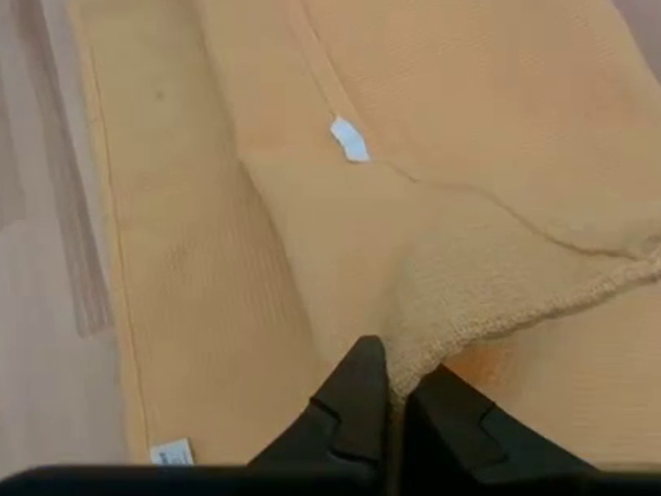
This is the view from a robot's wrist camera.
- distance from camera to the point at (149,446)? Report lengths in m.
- Approximately 0.312 m.
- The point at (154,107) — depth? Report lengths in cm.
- Approximately 37.8 cm.
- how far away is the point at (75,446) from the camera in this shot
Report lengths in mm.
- Approximately 328 mm.
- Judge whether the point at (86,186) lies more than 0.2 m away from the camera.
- Yes.
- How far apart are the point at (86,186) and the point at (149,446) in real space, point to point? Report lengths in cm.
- Approximately 18.6 cm.
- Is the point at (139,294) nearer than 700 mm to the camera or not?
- Yes.
